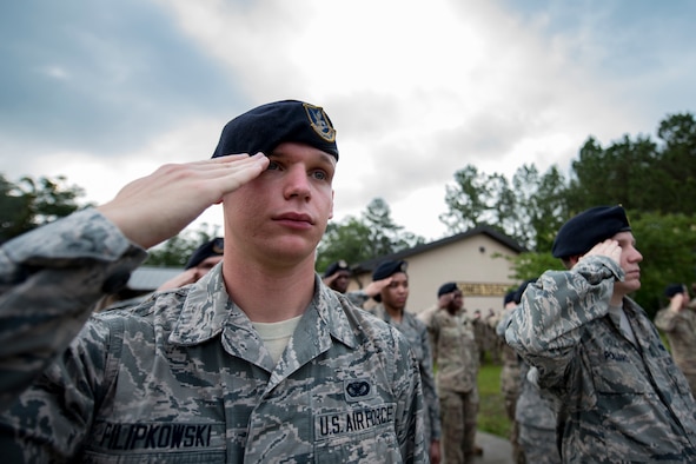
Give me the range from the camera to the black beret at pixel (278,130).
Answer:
About 803 millimetres
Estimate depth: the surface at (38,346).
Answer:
About 494 millimetres
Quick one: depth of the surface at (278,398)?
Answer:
About 746 millimetres
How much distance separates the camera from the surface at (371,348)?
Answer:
About 878 millimetres
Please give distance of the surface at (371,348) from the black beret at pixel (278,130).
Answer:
About 420 millimetres
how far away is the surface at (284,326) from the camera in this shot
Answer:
About 844 millimetres
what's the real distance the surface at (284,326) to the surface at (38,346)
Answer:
About 409 millimetres
